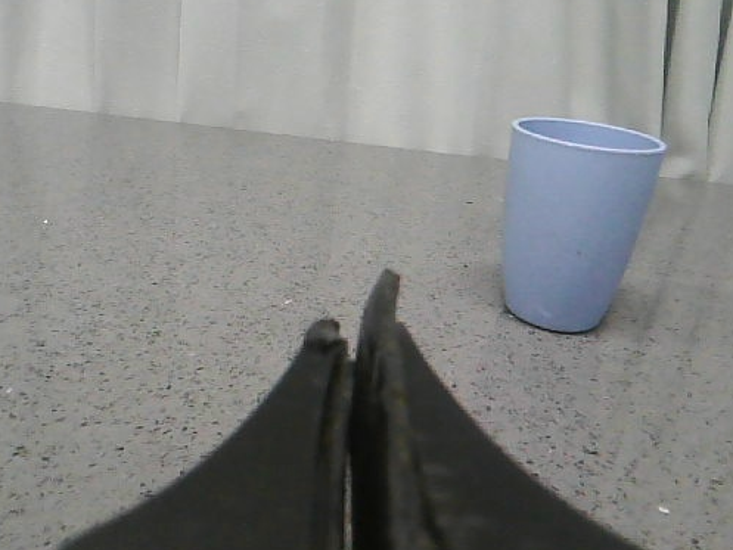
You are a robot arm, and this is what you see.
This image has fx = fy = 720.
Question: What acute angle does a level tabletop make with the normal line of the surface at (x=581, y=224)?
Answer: 9 deg

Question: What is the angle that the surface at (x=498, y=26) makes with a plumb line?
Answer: 3 deg

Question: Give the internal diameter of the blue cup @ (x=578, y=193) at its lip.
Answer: 75mm

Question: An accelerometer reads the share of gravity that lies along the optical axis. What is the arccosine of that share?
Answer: 67 deg

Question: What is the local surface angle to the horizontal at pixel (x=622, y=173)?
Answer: 84 deg

